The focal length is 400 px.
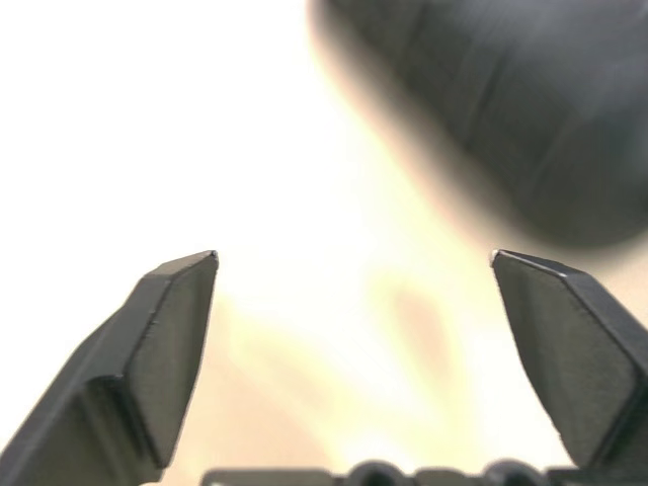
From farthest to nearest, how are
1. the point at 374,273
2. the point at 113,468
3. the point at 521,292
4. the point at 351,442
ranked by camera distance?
the point at 374,273
the point at 351,442
the point at 521,292
the point at 113,468

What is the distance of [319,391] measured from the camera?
0.122 meters

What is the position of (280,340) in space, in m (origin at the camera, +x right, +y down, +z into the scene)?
(-0.013, 0.031, 0.129)

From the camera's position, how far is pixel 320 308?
0.137m

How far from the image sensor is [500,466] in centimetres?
5.8

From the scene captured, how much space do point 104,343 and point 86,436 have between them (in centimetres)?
1.3

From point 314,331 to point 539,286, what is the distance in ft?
0.234

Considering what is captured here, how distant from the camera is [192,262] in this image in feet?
0.295

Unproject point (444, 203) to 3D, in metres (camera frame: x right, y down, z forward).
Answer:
(0.047, -0.016, 0.153)

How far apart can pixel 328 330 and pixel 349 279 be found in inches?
0.80

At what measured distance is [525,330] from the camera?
89 millimetres

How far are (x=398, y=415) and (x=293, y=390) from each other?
0.032 m

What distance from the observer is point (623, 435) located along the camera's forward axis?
0.063 meters

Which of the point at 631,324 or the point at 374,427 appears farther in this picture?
the point at 374,427

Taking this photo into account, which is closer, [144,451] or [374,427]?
[144,451]

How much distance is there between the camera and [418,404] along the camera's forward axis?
121 millimetres

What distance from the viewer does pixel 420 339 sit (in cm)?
13.1
